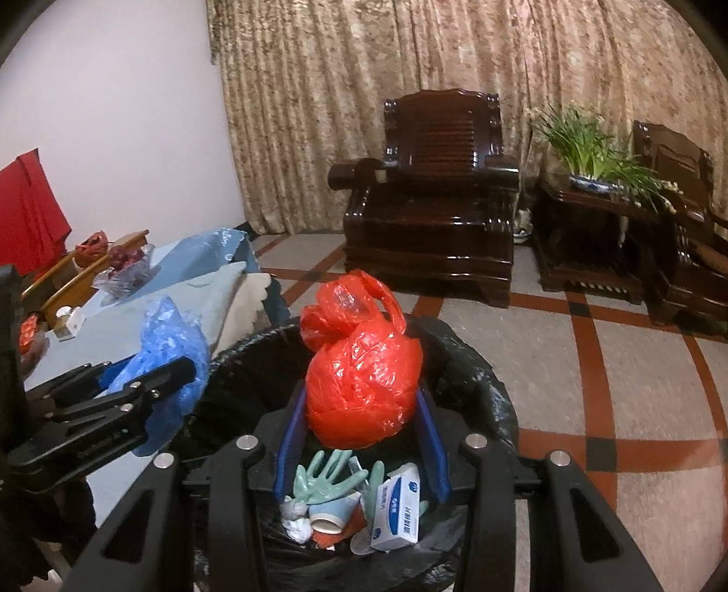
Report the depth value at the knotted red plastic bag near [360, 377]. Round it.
Around 10 cm.

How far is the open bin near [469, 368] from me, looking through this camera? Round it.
Approximately 25 cm.

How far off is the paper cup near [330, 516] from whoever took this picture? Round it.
32 cm or so.

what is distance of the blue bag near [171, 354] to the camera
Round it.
Roughly 16 cm from the viewpoint.

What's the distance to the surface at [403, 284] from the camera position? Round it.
The surface at [403, 284] sits about 143 cm away.

